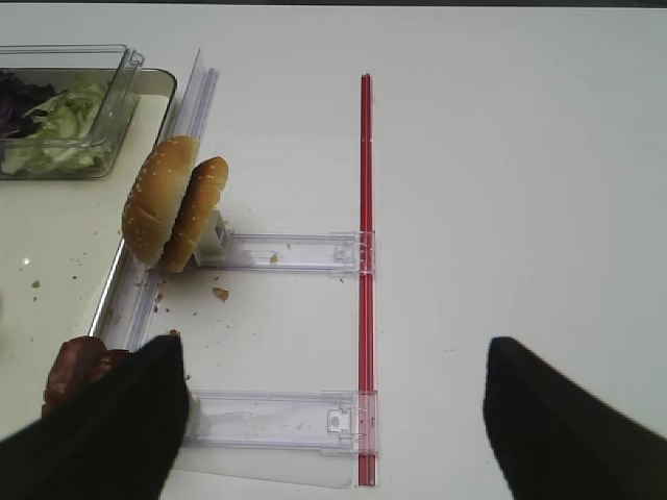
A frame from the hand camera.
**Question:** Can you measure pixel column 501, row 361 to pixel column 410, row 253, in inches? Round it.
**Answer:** 12 inches

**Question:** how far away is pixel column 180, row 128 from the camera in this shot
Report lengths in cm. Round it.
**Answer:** 49 centimetres

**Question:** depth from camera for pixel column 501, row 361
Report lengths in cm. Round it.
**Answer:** 11 centimetres

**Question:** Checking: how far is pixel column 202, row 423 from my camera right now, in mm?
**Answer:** 329 millimetres

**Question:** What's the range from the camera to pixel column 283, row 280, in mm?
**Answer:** 393 millimetres

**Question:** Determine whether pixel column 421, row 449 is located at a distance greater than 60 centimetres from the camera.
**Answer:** no

